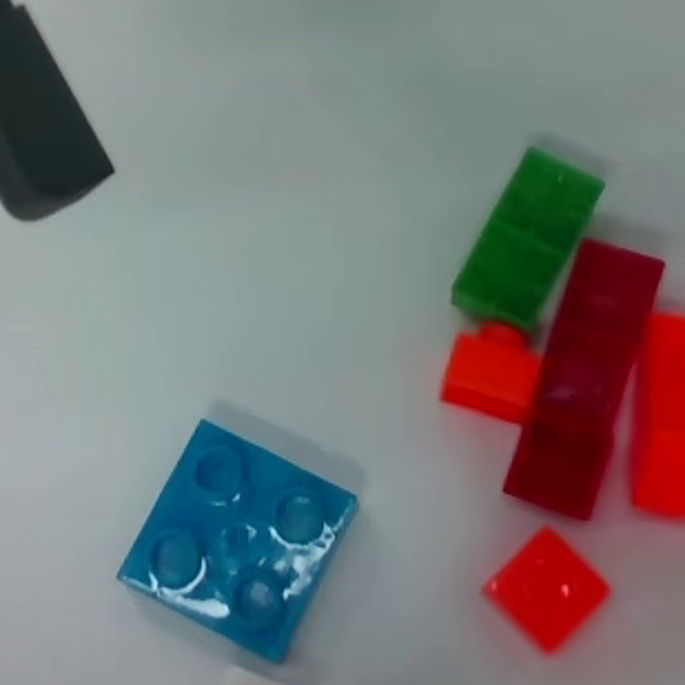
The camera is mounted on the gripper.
[request] I need the width of the blue block at pixel (x=236, y=548). [m] Return JSON.
[reply] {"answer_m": 0.031}
[request] How wide is the green block at pixel (x=546, y=207) where the fingers would close on it, in m? Return JSON.
[reply] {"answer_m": 0.016}
[request] How far does the blue block at pixel (x=236, y=548) lie from the point of view of this shot, in m? Return JSON.
[reply] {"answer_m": 0.230}
